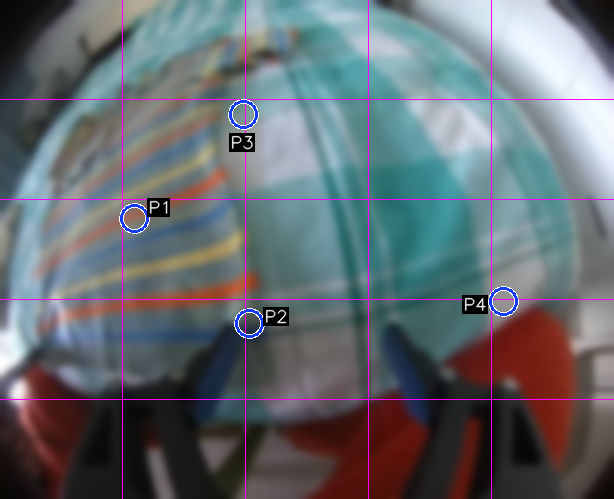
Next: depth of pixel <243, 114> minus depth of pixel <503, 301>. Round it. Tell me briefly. I'd say 2 inches.
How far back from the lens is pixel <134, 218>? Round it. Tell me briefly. It's roughly 6 inches from the lens.
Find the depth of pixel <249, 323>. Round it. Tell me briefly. Somewhere near 5 inches.
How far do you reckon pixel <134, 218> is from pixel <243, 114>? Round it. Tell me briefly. roughly 5 inches
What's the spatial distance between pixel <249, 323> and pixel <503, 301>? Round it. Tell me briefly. Somewhere around 6 inches.
